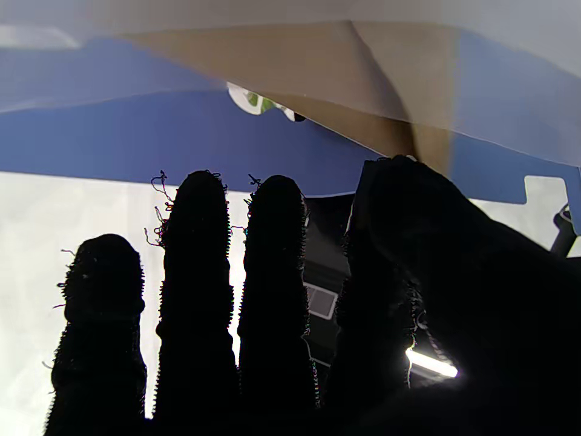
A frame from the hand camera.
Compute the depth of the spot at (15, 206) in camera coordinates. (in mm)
317 millimeters
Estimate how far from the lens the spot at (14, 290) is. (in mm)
333 millimeters
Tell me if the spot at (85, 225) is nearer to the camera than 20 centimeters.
no
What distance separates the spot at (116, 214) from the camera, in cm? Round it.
44 centimeters
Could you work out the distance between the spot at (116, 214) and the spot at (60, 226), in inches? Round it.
3 inches
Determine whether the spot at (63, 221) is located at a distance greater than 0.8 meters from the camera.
no
